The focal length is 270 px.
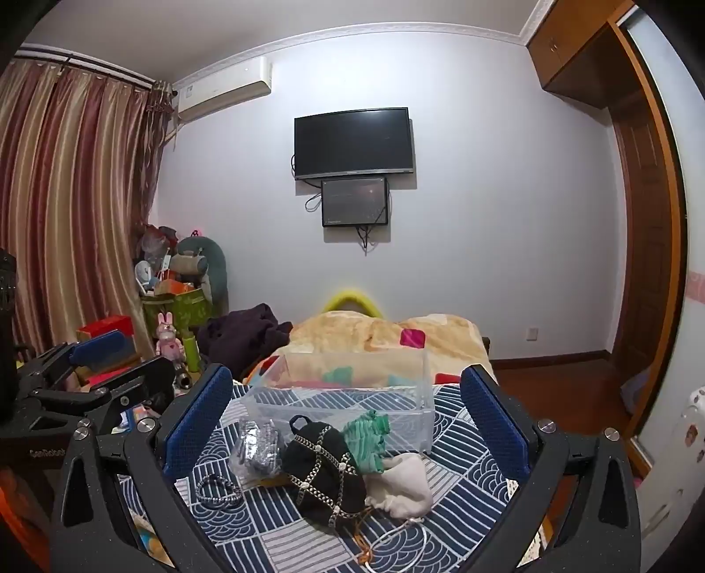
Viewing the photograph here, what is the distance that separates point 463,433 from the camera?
1.000 ft

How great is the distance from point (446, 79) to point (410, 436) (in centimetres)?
201.6

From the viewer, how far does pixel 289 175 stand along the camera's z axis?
5.476 feet

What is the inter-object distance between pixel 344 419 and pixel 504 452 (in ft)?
0.85

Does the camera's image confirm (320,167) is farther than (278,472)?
Yes

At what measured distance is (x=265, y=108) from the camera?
159.3cm

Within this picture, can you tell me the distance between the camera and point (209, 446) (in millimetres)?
334

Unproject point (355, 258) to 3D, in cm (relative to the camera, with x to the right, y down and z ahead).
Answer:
(7.5, -21.8, 170.5)

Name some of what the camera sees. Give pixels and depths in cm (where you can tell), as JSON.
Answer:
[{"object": "clear plastic bin", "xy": [343, 388]}, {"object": "patterned bedsheet", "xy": [462, 481], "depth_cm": 23.2}]

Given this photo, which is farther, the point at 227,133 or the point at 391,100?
the point at 227,133

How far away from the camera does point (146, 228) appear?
5.647 feet

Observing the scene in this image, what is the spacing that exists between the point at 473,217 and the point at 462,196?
0.15 meters

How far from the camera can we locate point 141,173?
1602mm

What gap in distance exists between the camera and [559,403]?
115.0cm

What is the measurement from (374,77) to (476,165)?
91.3 centimetres

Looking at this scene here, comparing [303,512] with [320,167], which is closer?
[303,512]

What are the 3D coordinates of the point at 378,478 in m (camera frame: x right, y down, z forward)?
(0.036, 0.193, 0.234)

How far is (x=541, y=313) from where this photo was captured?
1535mm
